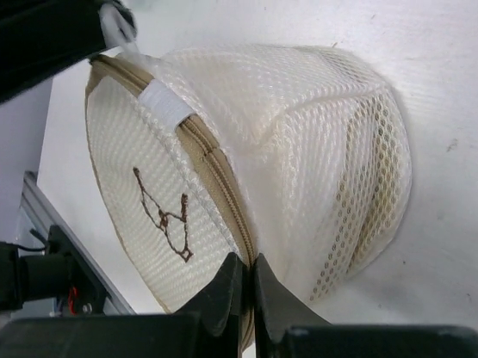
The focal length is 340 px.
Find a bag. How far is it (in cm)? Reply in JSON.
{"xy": [252, 150], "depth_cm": 14.3}
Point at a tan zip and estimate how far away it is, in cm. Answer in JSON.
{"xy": [212, 167], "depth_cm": 12.4}
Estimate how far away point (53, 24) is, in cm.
13.2
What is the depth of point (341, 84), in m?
0.175
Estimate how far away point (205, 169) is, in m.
0.124
